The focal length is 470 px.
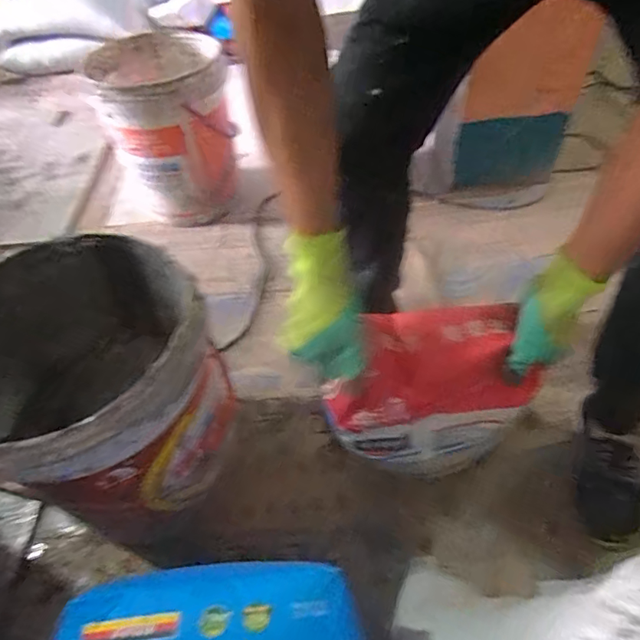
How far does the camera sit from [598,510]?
661 mm

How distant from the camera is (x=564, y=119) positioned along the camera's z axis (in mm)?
1078

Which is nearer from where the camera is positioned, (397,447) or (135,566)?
(397,447)

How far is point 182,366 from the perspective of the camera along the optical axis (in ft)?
1.64

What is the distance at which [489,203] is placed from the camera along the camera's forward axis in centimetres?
113.6

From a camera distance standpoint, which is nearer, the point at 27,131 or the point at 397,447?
the point at 397,447

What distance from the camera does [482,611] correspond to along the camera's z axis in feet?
1.52

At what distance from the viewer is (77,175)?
1.30 meters

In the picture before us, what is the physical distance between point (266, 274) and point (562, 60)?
74.1cm

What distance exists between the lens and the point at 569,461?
704 mm

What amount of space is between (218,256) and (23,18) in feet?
4.34

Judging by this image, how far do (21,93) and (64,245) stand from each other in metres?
1.31

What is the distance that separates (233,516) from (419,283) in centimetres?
58.2

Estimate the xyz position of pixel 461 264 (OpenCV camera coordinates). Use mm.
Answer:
(316, -124, 1034)

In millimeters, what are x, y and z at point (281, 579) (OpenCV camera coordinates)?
(-36, 242, 438)

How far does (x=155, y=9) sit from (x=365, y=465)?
64.80 inches

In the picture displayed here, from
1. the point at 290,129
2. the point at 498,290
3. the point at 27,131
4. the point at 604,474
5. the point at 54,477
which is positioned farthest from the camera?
the point at 27,131

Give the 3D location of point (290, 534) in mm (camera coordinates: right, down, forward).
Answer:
(-42, 312, 681)

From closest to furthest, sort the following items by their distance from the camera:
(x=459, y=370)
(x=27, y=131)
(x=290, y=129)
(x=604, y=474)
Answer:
(x=290, y=129) → (x=459, y=370) → (x=604, y=474) → (x=27, y=131)

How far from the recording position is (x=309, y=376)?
84.2 centimetres

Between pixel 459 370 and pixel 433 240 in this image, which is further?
pixel 433 240

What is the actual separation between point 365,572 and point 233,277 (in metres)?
0.65

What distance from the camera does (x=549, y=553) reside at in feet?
2.13
